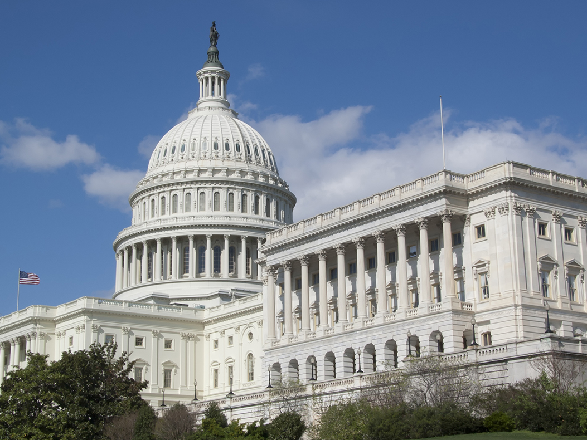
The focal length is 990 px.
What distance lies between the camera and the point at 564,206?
73.8 m

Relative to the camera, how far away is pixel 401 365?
70828 mm

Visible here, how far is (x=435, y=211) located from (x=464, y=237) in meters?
2.97

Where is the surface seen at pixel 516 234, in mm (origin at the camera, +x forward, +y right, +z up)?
(69968, 15677, -999)

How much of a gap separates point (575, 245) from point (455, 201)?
941cm

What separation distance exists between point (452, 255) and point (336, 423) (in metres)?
22.5

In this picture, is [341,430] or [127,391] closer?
[341,430]

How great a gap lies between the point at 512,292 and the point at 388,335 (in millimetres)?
10803

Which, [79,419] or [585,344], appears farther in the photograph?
[79,419]

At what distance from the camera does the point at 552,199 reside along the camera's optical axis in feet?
240

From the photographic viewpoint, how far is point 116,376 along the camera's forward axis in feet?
248

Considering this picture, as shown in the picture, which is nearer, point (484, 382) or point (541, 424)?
point (541, 424)

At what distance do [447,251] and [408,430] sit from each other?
23772 mm

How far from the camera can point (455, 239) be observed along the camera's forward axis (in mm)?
75337

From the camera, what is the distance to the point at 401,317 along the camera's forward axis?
74.4 meters

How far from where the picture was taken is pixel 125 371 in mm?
75850

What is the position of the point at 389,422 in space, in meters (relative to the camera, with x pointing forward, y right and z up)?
(51.85, 5.03, -10.56)

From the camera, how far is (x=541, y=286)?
230 feet

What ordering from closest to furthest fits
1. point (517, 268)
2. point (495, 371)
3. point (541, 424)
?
point (541, 424)
point (495, 371)
point (517, 268)

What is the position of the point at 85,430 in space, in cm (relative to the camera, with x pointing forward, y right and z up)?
(6935, -1454, -1471)

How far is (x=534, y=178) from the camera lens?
72.7 meters

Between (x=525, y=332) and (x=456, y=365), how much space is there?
31.5 feet

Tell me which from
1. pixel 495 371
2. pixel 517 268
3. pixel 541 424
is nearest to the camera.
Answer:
pixel 541 424
